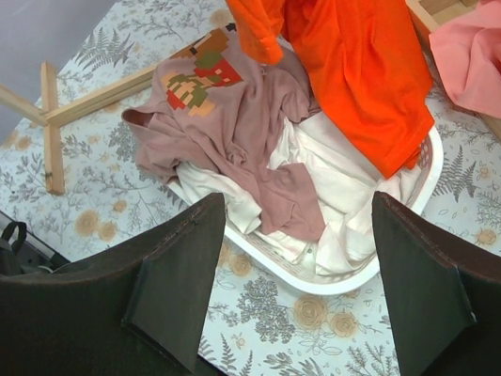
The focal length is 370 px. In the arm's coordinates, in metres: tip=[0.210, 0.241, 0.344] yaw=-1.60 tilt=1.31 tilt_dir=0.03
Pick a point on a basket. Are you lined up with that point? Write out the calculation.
Basket: at (299, 276)
Where the gripper would land if lowered vertically: (352, 274)
Offset right in the image ≈ -0.055 m
Offset up in the image ≈ 0.000 m
Image right, in the arm's axes = (cos(yaw), sin(yaw)) = (cos(-1.60), sin(-1.60)) = (-0.029, -1.000)
Image up, in the arm's axes = (-sin(yaw), cos(yaw)) = (1.000, -0.029)
Move = offset right · image right + offset up · image up = -0.055 · (-0.029, -1.000) + 0.000 · (1.000, -0.029) = (0.002, 0.055) m
Goal = tip + move = (0.210, 0.241) + (0.002, 0.055) = (0.212, 0.296) m
Length of the move = √(0.002² + 0.055²) = 0.055 m
Lined up (within 0.02 m)? 0.055 ≥ 0.02, so no
